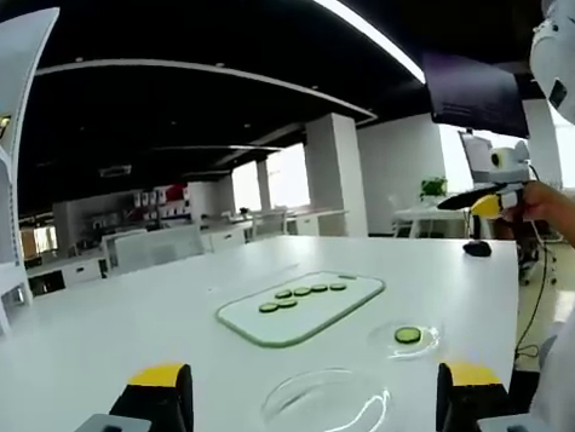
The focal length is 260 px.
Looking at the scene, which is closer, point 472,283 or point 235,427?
point 235,427

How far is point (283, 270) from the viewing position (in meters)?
0.685

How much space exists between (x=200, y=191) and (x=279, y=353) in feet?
20.316

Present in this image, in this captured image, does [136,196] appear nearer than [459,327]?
No

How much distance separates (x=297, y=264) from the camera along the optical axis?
739 mm

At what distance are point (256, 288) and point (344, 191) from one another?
4233mm

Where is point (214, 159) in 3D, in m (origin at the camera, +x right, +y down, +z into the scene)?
(-1.838, -1.447, 6.183)

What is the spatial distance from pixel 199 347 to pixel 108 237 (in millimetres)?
2083

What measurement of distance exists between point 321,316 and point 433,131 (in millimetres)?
5155

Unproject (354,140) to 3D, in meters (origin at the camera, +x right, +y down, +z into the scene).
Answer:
(1.299, -1.525, 4.863)

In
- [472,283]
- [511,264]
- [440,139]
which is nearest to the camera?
[472,283]

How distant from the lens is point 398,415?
0.143 metres

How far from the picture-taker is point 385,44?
2136 mm

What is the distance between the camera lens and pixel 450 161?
4.071 meters

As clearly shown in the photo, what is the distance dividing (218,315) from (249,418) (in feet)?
0.833

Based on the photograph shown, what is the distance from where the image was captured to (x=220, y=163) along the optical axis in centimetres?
632.5

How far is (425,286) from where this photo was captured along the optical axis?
40.9 centimetres

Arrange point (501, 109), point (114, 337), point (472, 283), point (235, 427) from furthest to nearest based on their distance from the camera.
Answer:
point (501, 109), point (472, 283), point (114, 337), point (235, 427)

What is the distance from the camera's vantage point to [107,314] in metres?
0.452

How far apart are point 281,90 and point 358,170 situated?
7.234 ft

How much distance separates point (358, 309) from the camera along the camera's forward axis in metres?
0.373

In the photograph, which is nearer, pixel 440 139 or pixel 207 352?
pixel 207 352

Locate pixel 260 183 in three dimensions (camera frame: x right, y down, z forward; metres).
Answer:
(-0.664, -0.812, 6.308)
